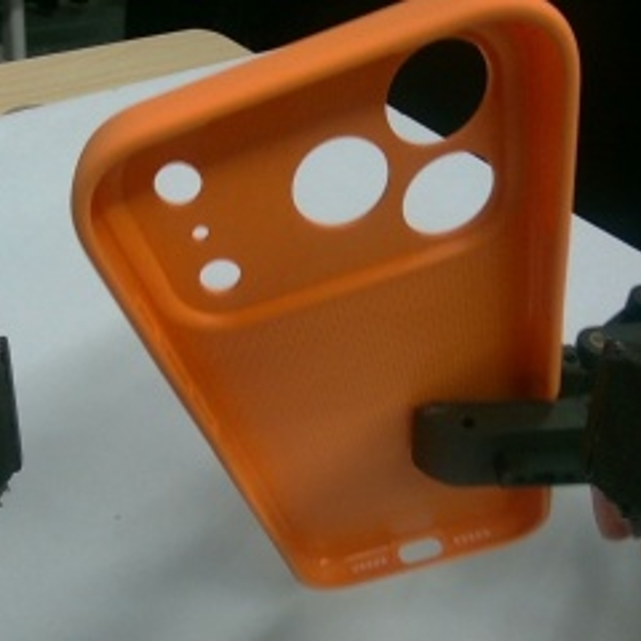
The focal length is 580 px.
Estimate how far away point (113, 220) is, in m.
0.096
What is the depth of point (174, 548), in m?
0.199
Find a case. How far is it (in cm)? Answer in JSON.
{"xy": [351, 388], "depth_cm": 13.0}
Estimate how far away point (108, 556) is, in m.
0.193
